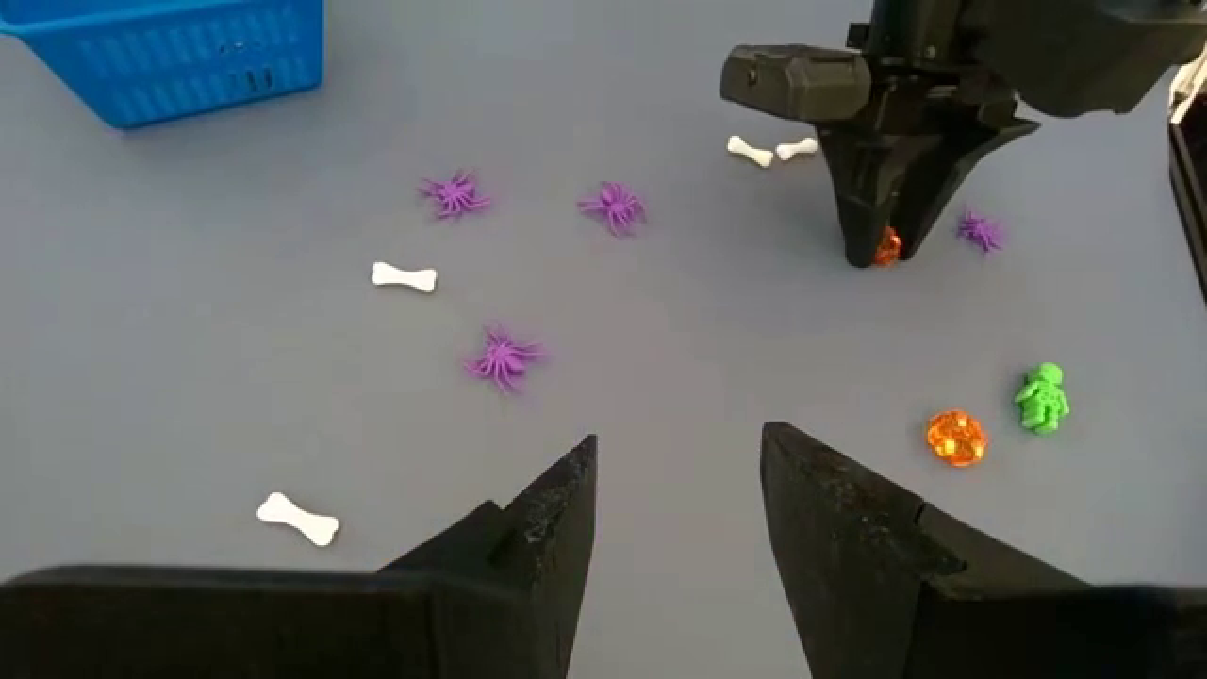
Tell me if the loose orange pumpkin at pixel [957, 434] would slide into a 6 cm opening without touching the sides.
yes

